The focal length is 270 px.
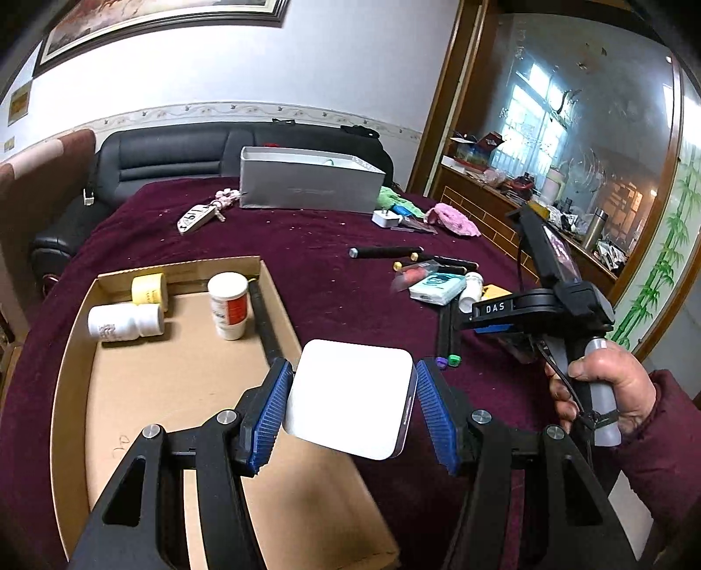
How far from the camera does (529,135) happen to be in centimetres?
105.6

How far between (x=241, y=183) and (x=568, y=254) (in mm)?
498

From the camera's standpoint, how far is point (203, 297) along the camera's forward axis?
26.4cm

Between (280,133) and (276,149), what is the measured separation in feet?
3.074

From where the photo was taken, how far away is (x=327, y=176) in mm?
478

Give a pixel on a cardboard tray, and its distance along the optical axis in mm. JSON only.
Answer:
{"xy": [132, 386], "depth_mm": 159}

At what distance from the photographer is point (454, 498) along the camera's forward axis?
0.511 feet

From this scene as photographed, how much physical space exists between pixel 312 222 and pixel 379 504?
44.6 cm

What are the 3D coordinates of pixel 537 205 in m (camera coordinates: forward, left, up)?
(0.881, -0.776, 0.378)

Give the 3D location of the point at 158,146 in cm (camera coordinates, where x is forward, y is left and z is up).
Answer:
(96.6, 100.3, 77.8)

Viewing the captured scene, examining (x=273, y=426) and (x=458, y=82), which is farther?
(x=458, y=82)

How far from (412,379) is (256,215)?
440mm

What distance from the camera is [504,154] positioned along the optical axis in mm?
1216

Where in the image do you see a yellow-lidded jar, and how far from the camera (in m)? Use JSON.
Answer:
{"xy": [150, 289], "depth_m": 0.204}

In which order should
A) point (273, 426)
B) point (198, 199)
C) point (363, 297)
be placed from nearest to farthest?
point (273, 426) < point (363, 297) < point (198, 199)

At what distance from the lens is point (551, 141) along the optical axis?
937 mm

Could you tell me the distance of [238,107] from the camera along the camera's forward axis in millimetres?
1207

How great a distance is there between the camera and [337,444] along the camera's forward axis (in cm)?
9.2

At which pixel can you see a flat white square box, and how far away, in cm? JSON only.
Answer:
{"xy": [351, 397], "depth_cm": 10.1}

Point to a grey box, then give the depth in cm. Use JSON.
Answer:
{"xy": [307, 184], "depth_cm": 47.5}

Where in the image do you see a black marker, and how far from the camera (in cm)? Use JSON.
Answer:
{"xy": [265, 324], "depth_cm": 24.2}

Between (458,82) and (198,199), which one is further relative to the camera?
(458,82)
